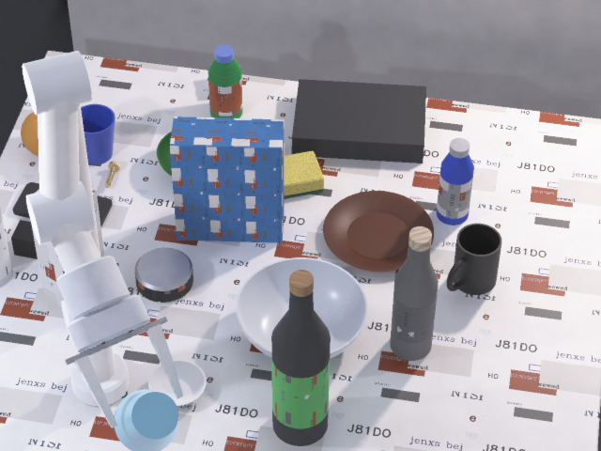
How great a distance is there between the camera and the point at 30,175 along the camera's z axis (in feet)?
8.236

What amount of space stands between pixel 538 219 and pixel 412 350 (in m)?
0.348

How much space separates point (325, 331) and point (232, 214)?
0.392m

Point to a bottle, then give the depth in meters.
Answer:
(300,367), 2.033 meters

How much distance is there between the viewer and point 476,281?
7.618ft

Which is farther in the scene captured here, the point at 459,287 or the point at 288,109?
the point at 288,109

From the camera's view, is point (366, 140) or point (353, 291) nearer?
point (353, 291)

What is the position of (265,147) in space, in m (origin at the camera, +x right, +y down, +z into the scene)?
(-0.050, -0.111, 2.269)

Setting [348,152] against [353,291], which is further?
[348,152]

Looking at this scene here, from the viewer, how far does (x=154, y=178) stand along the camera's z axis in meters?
2.508

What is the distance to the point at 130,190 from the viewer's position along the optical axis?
248.9cm

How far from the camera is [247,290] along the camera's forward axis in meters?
2.290

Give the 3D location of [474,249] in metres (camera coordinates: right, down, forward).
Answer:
(0.259, 0.036, 2.364)

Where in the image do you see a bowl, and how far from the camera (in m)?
[330, 302], 2.318 m

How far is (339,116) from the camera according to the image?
8.358 feet

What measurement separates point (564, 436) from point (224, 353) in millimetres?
490

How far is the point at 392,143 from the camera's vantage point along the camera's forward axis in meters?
2.507

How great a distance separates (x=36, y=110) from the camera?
1812mm

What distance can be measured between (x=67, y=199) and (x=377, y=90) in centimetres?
87.6
